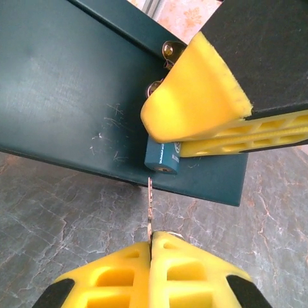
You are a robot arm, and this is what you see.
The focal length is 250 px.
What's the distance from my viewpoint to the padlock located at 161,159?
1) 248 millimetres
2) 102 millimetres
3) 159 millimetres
2
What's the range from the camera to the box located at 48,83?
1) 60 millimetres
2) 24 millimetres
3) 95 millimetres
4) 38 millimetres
3
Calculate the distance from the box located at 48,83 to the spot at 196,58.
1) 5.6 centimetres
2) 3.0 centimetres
1
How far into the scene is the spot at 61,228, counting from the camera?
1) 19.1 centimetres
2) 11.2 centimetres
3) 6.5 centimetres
1
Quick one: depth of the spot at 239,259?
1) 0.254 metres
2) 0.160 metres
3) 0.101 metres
1
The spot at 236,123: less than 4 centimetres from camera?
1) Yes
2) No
2
